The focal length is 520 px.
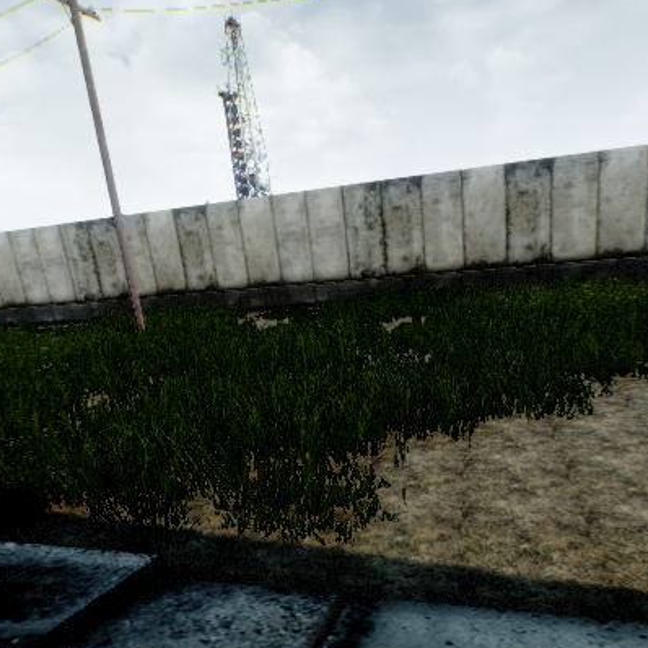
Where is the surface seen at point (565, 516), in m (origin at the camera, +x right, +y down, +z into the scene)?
(2.07, 1.66, 4.31)

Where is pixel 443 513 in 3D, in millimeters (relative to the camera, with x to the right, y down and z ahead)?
(1085, 1727, 4556)

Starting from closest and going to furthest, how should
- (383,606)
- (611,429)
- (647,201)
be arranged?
1. (383,606)
2. (611,429)
3. (647,201)

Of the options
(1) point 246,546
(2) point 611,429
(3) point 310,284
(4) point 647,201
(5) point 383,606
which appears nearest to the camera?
(5) point 383,606

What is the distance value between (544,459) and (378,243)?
12442mm

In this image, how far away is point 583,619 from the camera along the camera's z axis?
3.15 metres

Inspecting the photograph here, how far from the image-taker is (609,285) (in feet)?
44.1

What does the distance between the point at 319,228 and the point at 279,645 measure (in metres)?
15.5

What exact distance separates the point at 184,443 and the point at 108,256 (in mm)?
15729

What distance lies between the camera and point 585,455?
540 cm

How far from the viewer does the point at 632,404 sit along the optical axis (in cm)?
663

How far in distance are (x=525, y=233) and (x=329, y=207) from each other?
6.06m

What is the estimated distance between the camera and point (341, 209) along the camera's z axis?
17.3 meters

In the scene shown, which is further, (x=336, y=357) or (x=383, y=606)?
(x=336, y=357)

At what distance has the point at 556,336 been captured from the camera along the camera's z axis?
364 inches

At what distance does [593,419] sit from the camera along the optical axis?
6300 millimetres

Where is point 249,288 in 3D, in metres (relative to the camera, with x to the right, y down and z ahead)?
(-2.61, -1.15, 18.63)

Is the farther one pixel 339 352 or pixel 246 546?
pixel 339 352

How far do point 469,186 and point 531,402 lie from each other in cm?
1116

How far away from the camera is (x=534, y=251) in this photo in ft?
52.5

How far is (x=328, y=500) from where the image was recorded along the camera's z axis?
470cm

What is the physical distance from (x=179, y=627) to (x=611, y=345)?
754cm

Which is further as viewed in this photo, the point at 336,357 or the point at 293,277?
the point at 293,277
